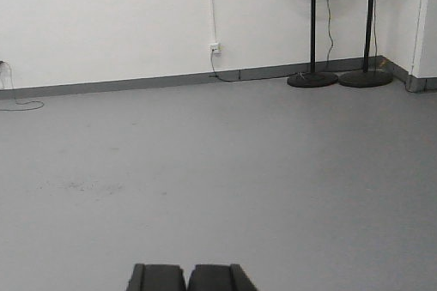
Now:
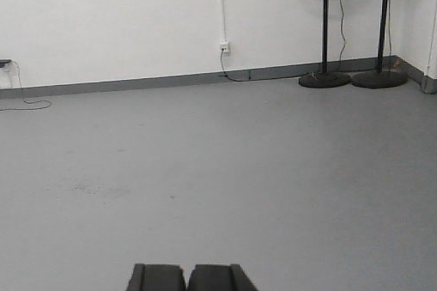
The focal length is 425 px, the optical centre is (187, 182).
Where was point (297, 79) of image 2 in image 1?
[286, 79]
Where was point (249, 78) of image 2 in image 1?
[239, 78]
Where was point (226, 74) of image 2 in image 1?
[216, 74]
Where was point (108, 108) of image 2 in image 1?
[100, 108]
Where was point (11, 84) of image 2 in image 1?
[3, 85]
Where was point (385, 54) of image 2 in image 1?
[371, 54]
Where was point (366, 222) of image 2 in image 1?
[351, 216]
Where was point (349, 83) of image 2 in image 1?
[336, 83]
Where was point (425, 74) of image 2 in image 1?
[410, 73]
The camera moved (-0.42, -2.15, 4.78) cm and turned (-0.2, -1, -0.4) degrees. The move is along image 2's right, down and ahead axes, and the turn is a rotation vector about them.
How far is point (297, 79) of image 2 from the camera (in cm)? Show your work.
Match in image 1: (286, 79)
Lens distortion: small
With the camera's turn undone = (286, 79) rotated by (0.2, 1, 0.4) degrees = (295, 78)
Shift in x = 295 - 297 = -2 px, too small to triangulate
Depth by eye: about 350.9 cm
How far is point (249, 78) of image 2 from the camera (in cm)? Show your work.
Match in image 1: (239, 78)
Lens distortion: small
With the camera's turn undone = (239, 78) rotated by (0.2, 1, 0.4) degrees = (247, 77)
Shift in x = 247 - 249 = -2 px, too small to triangulate
Depth by eye: about 367.1 cm
